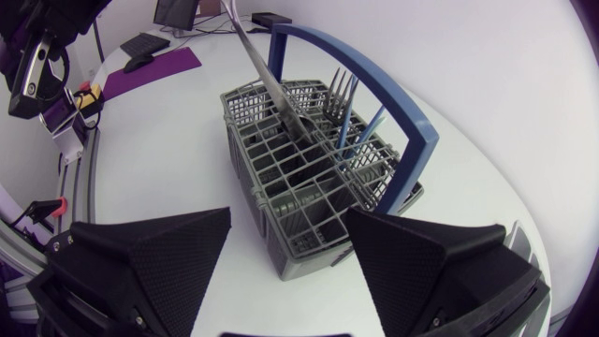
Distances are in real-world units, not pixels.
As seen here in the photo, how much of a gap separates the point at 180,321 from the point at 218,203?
241mm

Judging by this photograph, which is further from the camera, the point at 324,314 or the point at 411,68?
the point at 411,68

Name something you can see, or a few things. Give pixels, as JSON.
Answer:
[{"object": "basket", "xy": [299, 178]}, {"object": "silver knife", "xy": [272, 85]}]

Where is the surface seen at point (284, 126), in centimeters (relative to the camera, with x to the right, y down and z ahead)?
(-0.6, -3.2, 22.1)

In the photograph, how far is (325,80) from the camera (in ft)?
1.847

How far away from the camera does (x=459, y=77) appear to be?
455 mm

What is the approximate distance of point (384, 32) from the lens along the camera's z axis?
24.00 inches

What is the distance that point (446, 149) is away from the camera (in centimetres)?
42.8

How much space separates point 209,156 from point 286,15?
1039mm

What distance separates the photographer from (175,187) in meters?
0.289

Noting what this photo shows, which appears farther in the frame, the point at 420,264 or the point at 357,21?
the point at 357,21

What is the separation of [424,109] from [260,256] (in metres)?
0.602

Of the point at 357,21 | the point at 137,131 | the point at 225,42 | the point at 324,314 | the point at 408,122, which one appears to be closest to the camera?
the point at 408,122

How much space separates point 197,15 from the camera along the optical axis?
162.6 cm

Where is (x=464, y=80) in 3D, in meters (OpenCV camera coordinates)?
(0.515, -0.230, 0.442)

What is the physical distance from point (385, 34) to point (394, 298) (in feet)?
2.618

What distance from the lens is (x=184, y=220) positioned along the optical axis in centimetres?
6.7

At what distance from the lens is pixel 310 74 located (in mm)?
582
